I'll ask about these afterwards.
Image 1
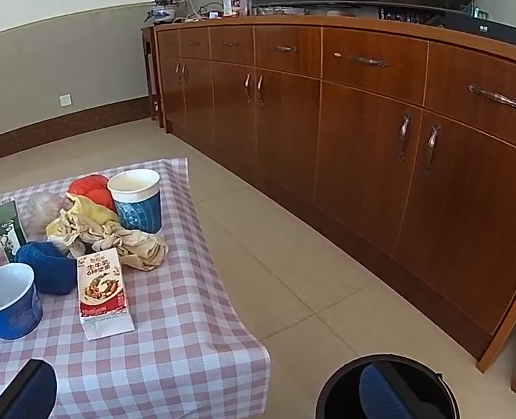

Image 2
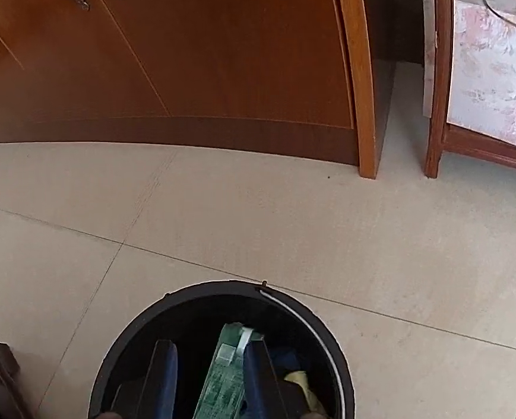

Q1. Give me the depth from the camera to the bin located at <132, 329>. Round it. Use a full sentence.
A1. In camera coordinates, the bin located at <132, 329> has a depth of 32 centimeters.

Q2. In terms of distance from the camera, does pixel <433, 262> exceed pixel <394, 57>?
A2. No

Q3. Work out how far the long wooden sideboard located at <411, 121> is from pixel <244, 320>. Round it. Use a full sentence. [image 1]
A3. The 3D distance between the long wooden sideboard located at <411, 121> and pixel <244, 320> comes to 69 centimeters.

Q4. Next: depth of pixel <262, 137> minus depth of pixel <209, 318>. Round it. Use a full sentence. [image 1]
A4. The offset in depth of pixel <262, 137> relative to pixel <209, 318> is 112 centimeters.

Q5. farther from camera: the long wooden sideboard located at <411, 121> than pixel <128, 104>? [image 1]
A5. No

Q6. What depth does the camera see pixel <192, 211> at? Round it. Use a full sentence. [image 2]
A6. The camera sees pixel <192, 211> at a depth of 72 centimeters.

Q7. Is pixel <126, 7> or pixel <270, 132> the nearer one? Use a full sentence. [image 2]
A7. Of pixel <126, 7> and pixel <270, 132>, nearest the camera position is pixel <126, 7>.

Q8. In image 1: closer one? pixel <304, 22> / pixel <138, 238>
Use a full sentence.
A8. Between pixel <304, 22> and pixel <138, 238>, the one more in the foreground is pixel <138, 238>.

